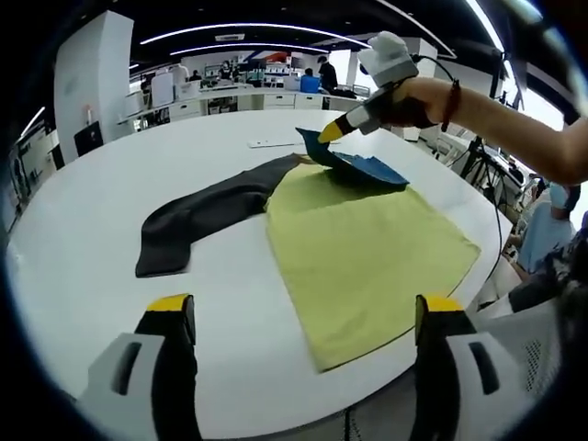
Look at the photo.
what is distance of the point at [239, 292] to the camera Estimated at 19.7cm.
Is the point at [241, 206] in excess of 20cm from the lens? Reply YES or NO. YES
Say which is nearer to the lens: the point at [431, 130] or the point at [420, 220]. The point at [420, 220] is nearer.
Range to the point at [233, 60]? About 420.3cm from the camera.
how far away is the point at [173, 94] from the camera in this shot 153.4cm or so.
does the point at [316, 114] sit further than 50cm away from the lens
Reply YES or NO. YES
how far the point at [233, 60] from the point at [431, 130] Approximately 599.7cm.
